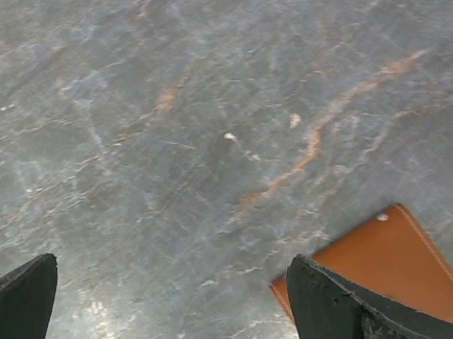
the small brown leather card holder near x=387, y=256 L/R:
Right
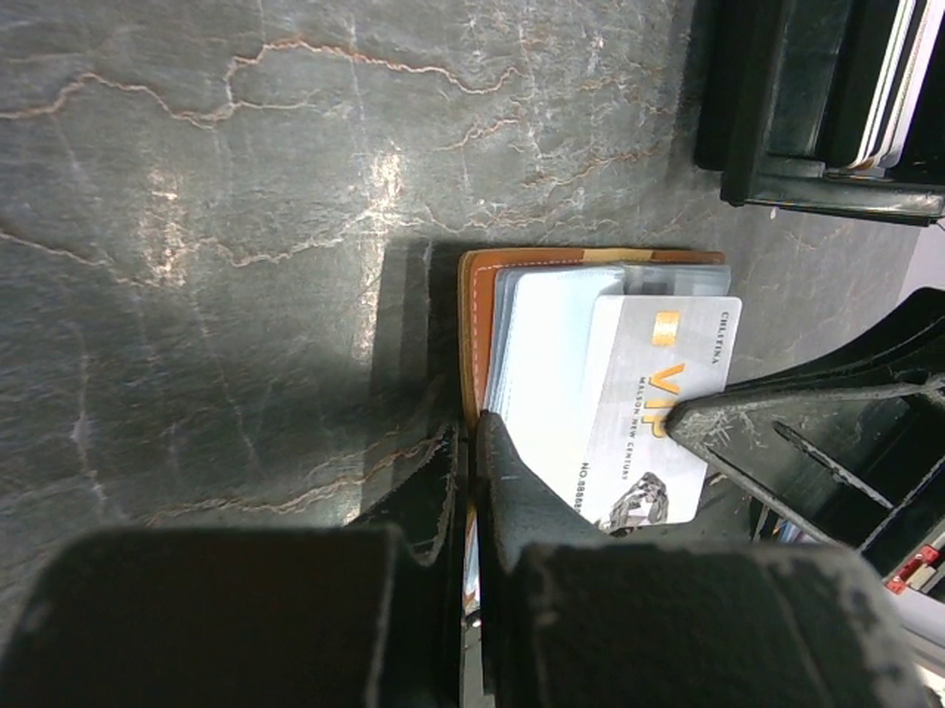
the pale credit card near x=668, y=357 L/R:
Right
